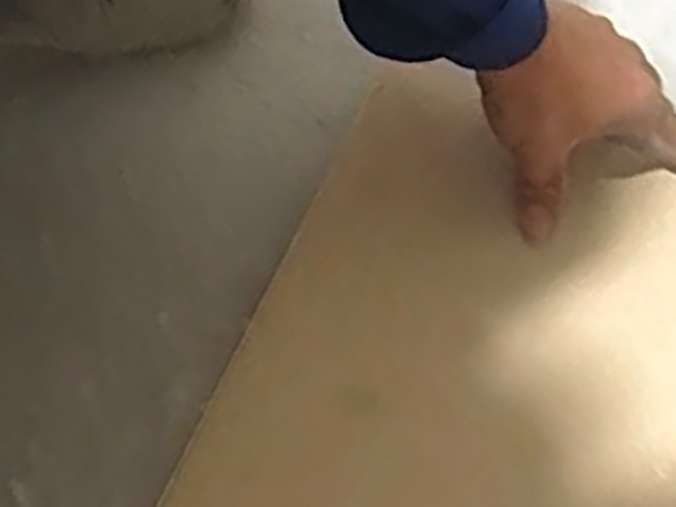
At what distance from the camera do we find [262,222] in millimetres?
541

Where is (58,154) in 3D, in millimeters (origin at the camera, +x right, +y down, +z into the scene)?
(-154, -54, 549)

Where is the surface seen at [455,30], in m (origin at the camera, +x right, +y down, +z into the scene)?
(0.049, -0.095, 0.430)

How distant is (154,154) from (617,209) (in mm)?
249

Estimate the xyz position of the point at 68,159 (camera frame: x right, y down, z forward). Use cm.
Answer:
(-14.8, -5.2, 54.9)

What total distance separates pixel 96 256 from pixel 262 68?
0.142m

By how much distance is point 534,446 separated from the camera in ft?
1.614

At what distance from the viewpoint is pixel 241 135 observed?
1.836ft

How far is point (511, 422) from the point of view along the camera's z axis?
496 millimetres

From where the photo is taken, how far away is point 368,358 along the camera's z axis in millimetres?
509

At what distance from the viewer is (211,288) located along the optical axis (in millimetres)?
530

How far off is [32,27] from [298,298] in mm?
206

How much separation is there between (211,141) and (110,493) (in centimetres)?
19.6

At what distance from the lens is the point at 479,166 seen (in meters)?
0.546

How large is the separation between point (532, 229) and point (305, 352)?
131mm

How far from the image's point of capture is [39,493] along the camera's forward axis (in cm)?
49.4

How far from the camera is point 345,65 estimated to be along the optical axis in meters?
0.575
